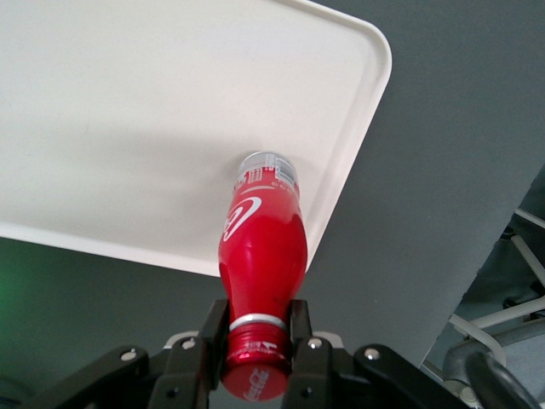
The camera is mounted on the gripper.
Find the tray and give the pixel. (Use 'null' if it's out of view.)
<129, 128>

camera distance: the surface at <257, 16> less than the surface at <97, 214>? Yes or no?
yes

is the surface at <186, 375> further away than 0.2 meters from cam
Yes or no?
no

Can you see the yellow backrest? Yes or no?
no

